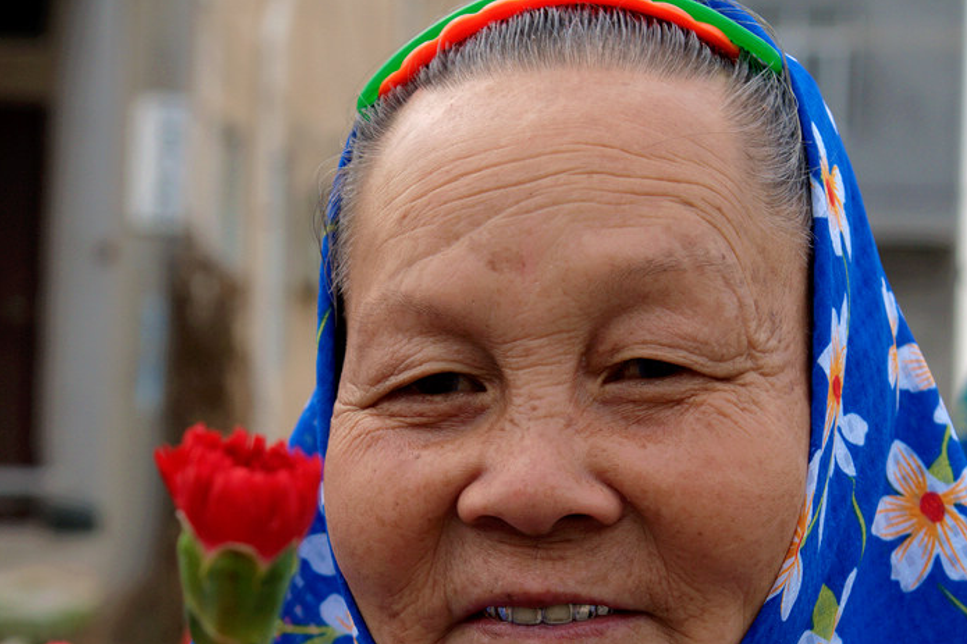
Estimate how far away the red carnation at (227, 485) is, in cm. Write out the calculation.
Edge pixels: (155, 463), (321, 463)
True size ≈ 3.6 cm
Size in pixels = 321 − 155 = 166 px
Focal length ≈ 2020 px
Distance from the camera = focal length × true size ÷ size in pixels = 2020 × 3.6 ÷ 166 = 43.8 cm
